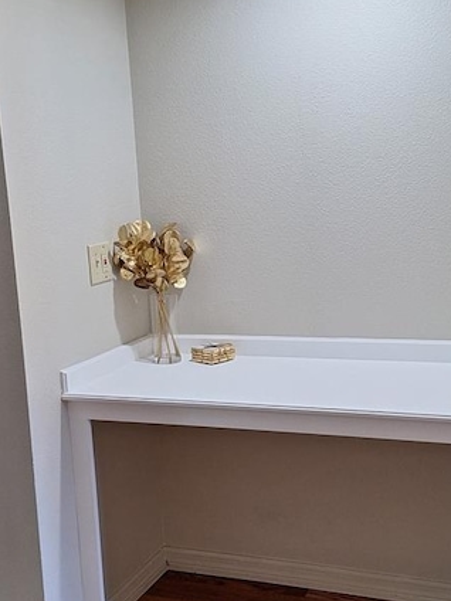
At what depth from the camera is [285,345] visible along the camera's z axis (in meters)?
2.52

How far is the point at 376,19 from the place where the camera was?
2.30m

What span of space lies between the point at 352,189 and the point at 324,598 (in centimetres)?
128

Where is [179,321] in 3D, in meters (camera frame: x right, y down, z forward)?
(-0.15, 0.07, 2.68)

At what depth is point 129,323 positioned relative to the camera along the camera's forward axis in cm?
262

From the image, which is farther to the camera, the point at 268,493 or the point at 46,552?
the point at 268,493

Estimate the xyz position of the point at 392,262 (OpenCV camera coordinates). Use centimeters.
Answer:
(48, -11, 238)

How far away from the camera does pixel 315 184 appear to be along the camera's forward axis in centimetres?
243

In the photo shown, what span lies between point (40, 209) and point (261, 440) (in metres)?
1.01

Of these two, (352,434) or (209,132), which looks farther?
(209,132)

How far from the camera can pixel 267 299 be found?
255cm

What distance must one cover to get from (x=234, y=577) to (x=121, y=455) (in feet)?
1.92

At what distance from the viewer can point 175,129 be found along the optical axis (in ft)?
8.46

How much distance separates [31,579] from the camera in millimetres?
2210

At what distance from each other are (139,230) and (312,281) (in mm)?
548

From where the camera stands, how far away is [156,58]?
2569 millimetres

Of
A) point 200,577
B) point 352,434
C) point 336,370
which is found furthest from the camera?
point 200,577

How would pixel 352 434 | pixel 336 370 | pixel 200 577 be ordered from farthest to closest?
1. pixel 200 577
2. pixel 336 370
3. pixel 352 434

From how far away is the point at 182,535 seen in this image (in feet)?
9.16

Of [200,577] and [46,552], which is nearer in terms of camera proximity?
[46,552]

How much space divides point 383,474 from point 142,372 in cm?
79

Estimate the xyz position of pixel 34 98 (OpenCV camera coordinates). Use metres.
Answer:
(-0.49, -0.52, 2.15)

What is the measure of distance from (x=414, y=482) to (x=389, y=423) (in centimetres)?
61
